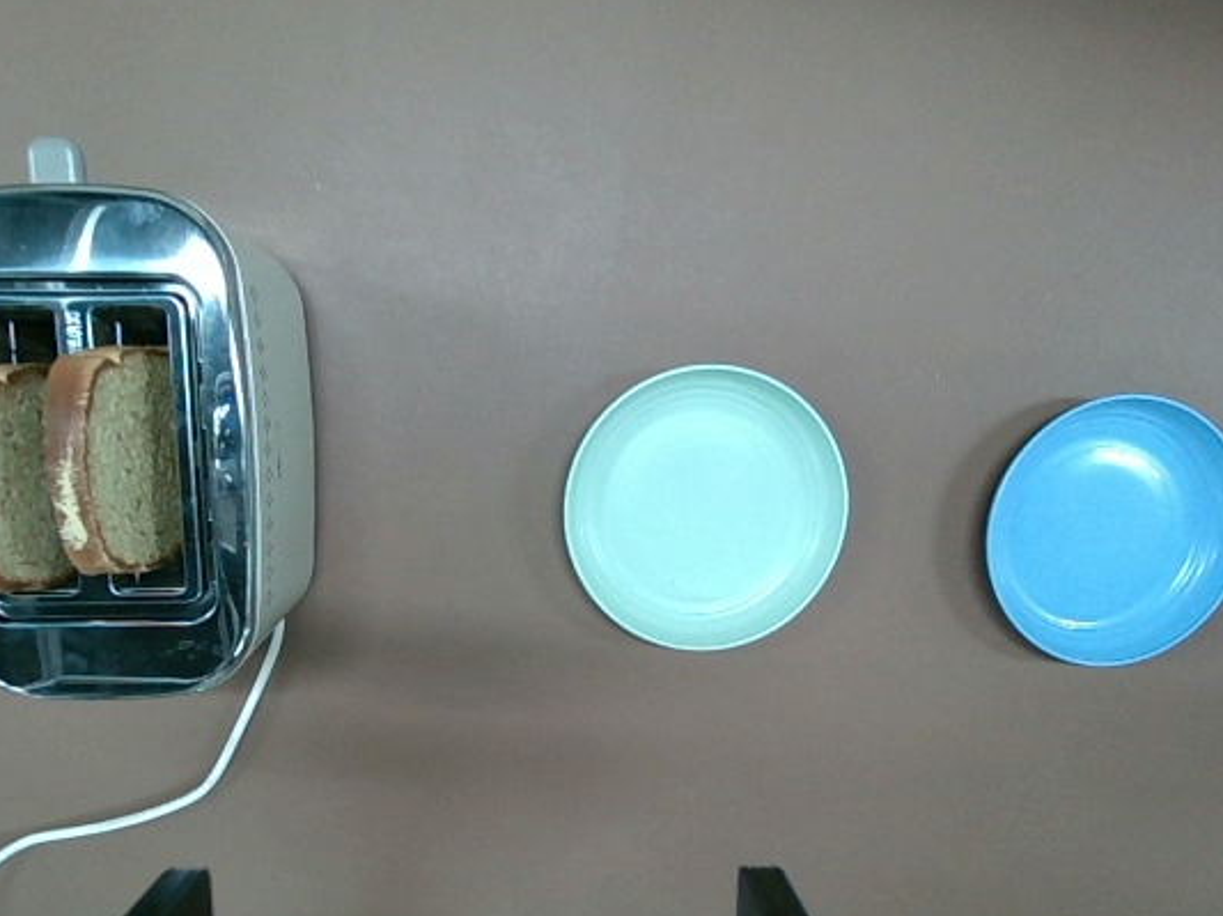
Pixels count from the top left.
<question>Does the blue plate stretch wider than 400 mm? (yes/no)</question>
<answer>No</answer>
